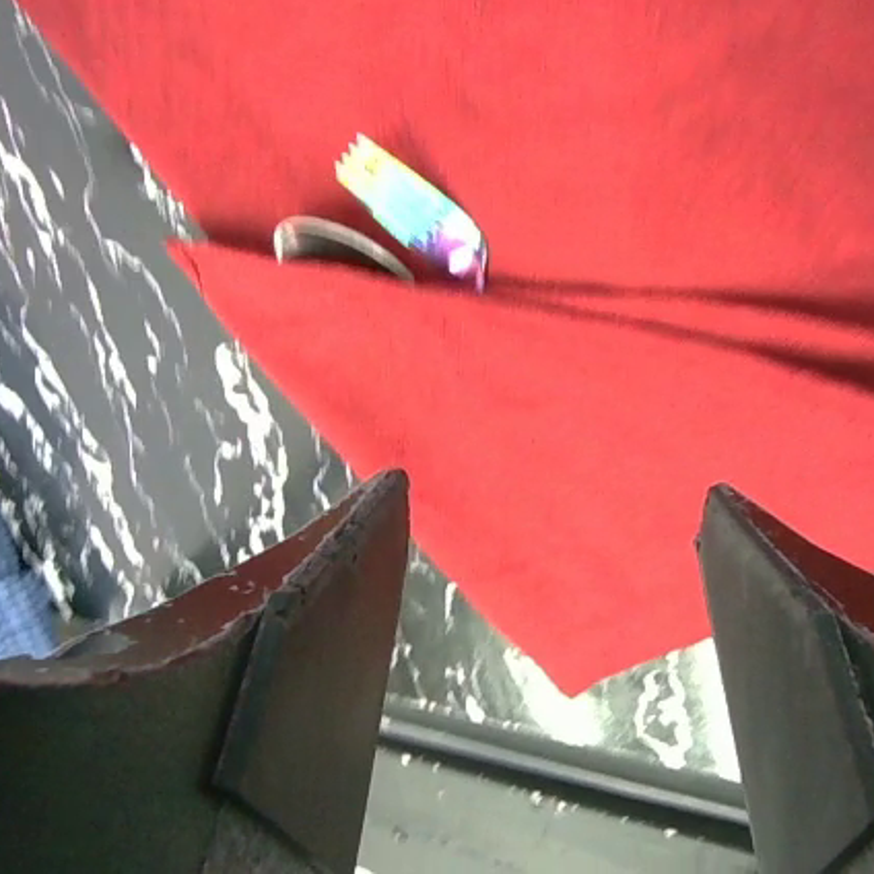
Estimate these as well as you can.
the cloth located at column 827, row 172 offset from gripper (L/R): 7.7 cm to the right
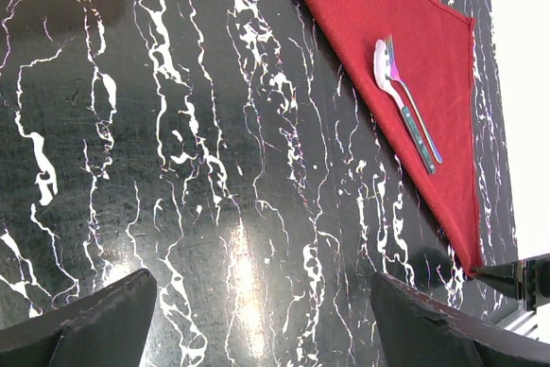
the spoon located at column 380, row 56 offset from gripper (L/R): 14.1 cm to the right
